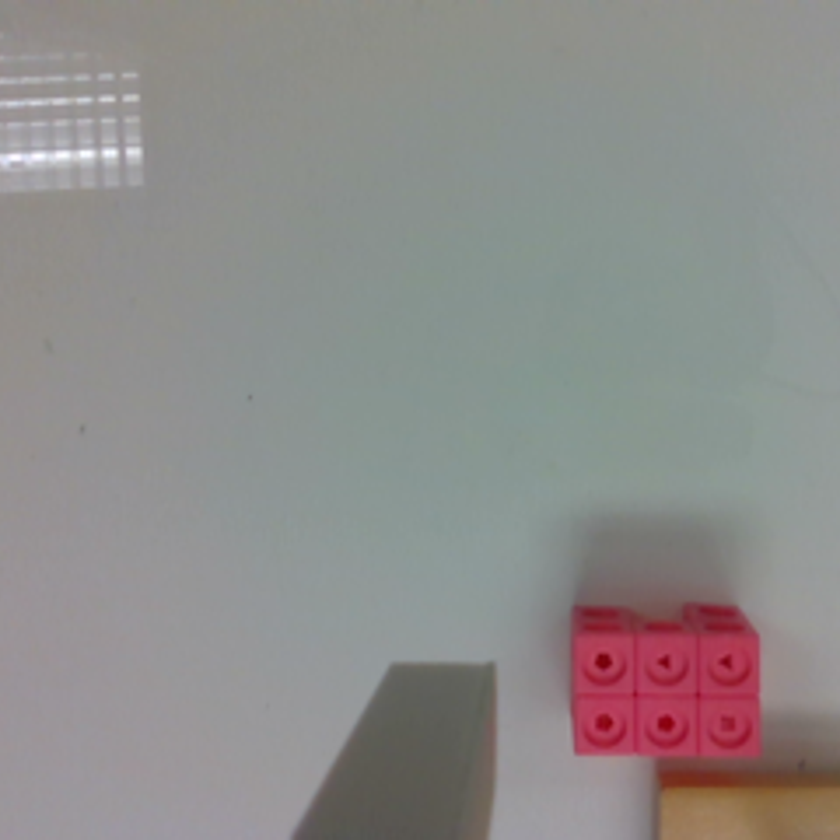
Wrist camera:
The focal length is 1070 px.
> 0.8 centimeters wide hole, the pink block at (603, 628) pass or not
No.
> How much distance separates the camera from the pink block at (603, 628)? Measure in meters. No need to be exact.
0.35
